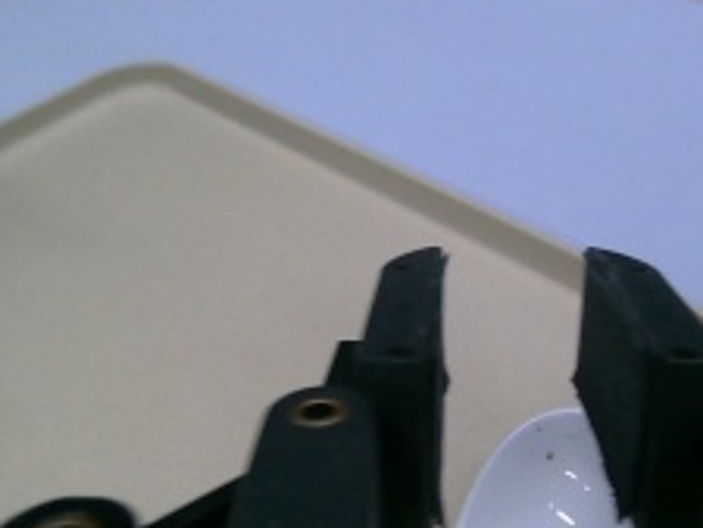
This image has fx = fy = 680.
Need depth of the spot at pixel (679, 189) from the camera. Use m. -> 0.258 m
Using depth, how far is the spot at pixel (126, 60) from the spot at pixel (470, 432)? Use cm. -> 30.9 cm
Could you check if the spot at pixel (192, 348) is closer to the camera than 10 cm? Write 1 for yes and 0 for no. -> 0
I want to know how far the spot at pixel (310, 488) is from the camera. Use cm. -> 6.2 cm
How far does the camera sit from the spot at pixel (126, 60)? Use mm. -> 406 mm
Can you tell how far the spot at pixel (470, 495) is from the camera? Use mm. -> 182 mm
